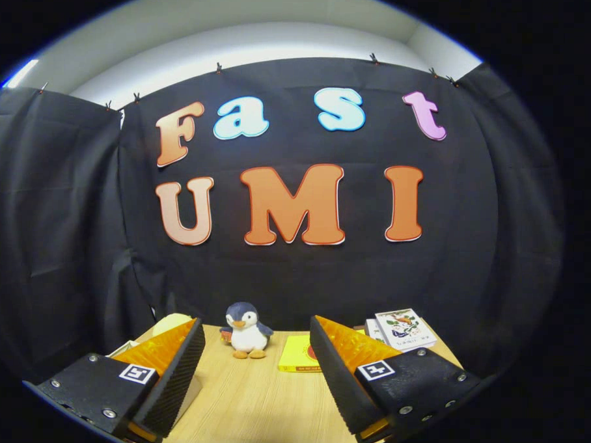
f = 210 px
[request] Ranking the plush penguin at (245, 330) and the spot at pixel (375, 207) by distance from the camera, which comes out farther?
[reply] The spot at pixel (375, 207).
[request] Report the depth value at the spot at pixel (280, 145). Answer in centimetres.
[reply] 77.7 cm.
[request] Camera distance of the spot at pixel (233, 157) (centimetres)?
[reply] 80.8 cm.
